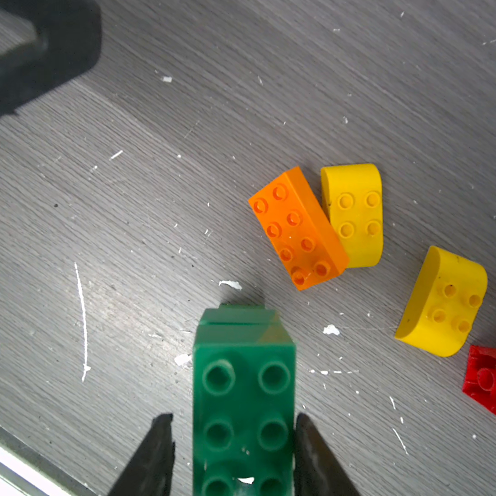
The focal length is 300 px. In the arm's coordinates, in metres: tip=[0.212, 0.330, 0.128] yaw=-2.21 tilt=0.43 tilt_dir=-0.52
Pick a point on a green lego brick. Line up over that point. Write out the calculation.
Green lego brick: pixel (243, 355)
Spot straight below the gripper: (239, 428)
Offset right in the picture ≈ 0.000 m
Offset up in the picture ≈ 0.024 m
Picture right, in the arm's axes = (cos(yaw), sin(yaw)) = (cos(-2.21), sin(-2.21)) = (-0.597, -0.803)
Picture up, in the arm's axes = (-sin(yaw), cos(yaw)) = (0.803, -0.597)
Move = offset right · picture right + offset up · picture up = 0.000 · (-0.597, -0.803) + 0.024 · (0.803, -0.597) = (0.019, -0.014) m
Goal = tip + move = (0.212, 0.330) + (0.019, -0.014) = (0.231, 0.316) m
Length of the move = √(0.019² + (-0.014)²) = 0.024 m
Lined up already (within 0.02 m)? 0.024 ≥ 0.02, so no
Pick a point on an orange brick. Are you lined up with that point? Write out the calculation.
Orange brick: pixel (285, 206)
Spot straight below the gripper: (239, 428)
Offset right in the picture ≈ 0.020 m
Offset up in the picture ≈ 0.075 m
Picture right, in the arm's axes = (cos(yaw), sin(yaw)) = (cos(-2.21), sin(-2.21)) = (-0.597, -0.803)
Picture up, in the arm's axes = (-sin(yaw), cos(yaw)) = (0.803, -0.597)
Move = offset right · picture right + offset up · picture up = 0.020 · (-0.597, -0.803) + 0.075 · (0.803, -0.597) = (0.048, -0.061) m
Goal = tip + move = (0.212, 0.330) + (0.048, -0.061) = (0.260, 0.269) m
Length of the move = √(0.048² + (-0.061)²) = 0.078 m
Lined up (within 0.02 m)? 0.078 ≥ 0.02, so no
